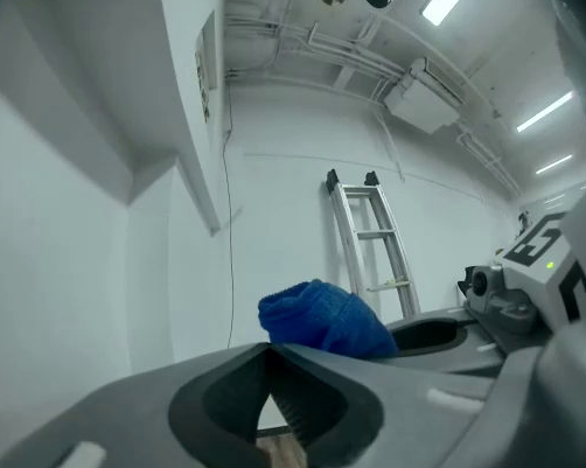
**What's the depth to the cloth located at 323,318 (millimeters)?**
97 mm.

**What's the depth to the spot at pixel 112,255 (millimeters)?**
243 mm.

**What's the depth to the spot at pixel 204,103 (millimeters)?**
662 mm.

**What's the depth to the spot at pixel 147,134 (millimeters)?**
310 mm.

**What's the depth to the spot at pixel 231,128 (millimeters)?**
1286 mm.

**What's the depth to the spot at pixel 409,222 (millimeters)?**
1574 mm.

